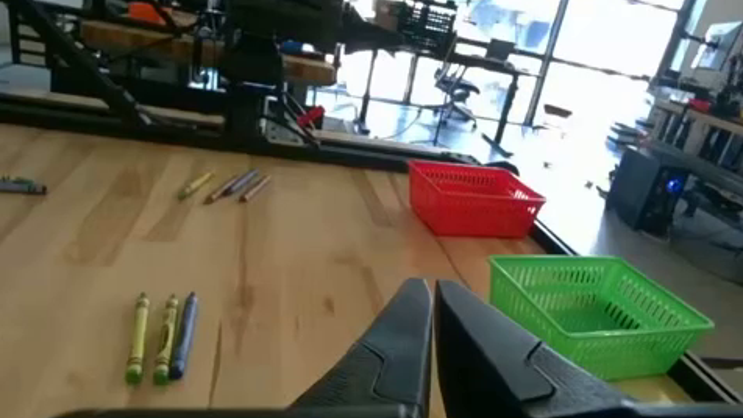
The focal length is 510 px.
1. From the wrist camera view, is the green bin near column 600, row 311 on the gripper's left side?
no
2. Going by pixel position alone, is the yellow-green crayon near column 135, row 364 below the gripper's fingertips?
yes
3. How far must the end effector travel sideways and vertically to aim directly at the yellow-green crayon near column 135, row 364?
left by 16.7 centimeters, down by 13.3 centimeters
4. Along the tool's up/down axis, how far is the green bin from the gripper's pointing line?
down by 19.4 centimeters
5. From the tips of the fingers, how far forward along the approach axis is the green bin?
32.5 centimeters
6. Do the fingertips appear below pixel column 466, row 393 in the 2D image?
no
